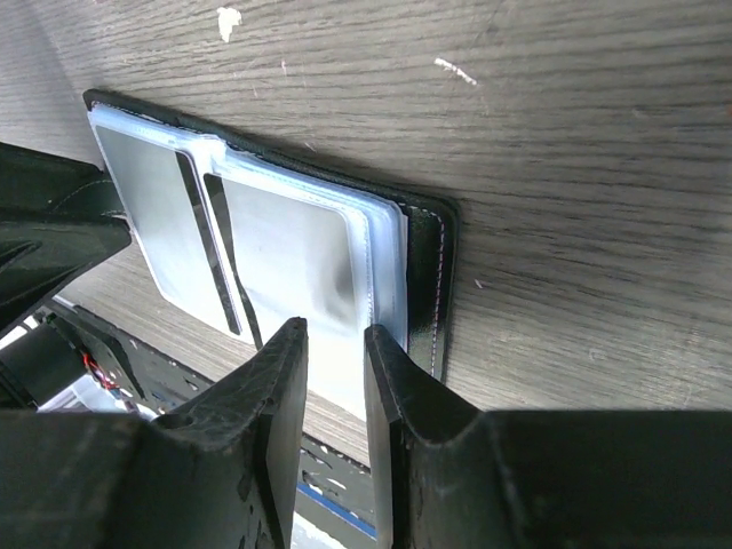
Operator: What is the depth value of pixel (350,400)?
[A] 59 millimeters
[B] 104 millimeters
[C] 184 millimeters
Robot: C
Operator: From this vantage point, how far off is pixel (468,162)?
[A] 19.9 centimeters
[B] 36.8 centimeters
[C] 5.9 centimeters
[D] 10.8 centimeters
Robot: D
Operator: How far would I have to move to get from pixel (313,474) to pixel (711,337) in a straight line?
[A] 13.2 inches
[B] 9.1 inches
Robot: B
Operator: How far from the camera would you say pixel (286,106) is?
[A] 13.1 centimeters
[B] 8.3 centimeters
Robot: A
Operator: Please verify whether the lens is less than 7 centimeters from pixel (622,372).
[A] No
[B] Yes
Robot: A
